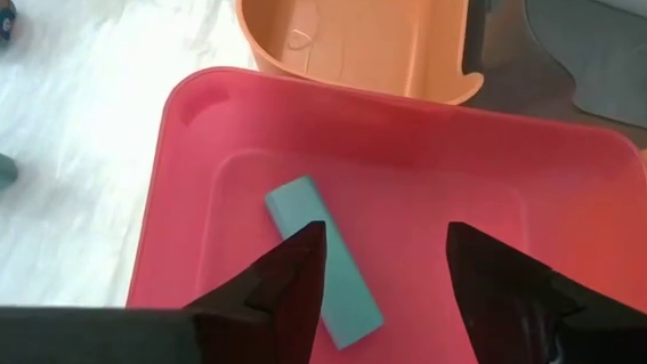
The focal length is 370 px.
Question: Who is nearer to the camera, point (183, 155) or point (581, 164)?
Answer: Point (183, 155)

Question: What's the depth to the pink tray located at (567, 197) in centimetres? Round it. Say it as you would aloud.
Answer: Eighteen centimetres

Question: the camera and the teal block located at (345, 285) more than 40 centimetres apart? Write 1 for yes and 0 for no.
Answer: 0

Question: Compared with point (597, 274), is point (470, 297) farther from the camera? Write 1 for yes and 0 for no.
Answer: 0

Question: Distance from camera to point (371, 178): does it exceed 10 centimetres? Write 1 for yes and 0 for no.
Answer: 1

